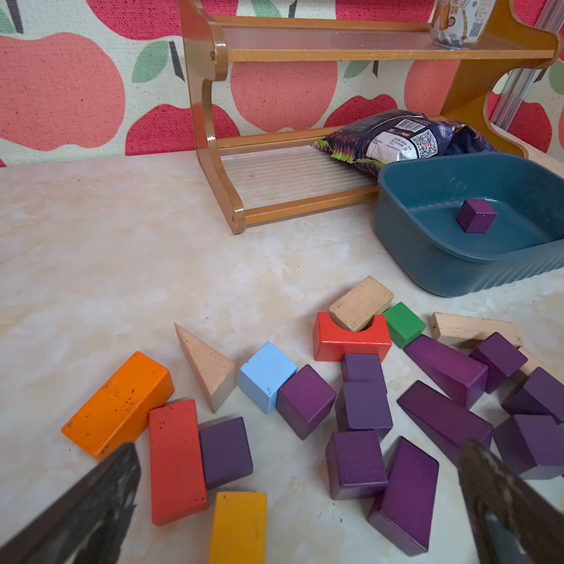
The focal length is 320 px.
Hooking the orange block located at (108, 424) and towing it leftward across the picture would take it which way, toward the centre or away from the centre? away from the centre
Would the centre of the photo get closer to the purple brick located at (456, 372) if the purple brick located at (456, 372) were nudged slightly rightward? no
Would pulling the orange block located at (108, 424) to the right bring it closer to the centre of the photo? yes
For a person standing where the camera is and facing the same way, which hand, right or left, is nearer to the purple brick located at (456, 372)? right
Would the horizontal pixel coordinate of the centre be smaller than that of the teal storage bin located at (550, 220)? yes
